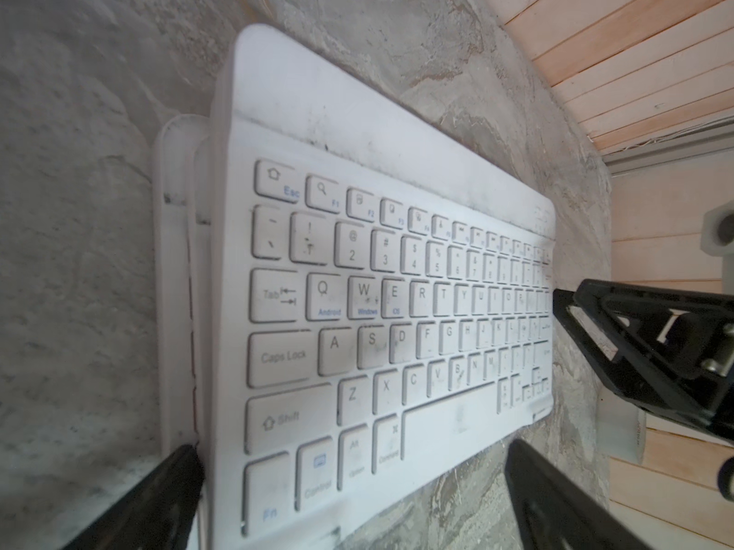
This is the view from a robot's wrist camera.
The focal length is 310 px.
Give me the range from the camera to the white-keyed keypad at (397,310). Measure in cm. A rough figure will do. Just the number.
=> 13
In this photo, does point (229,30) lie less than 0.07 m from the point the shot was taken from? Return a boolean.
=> false
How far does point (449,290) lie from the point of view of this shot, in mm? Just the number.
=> 153
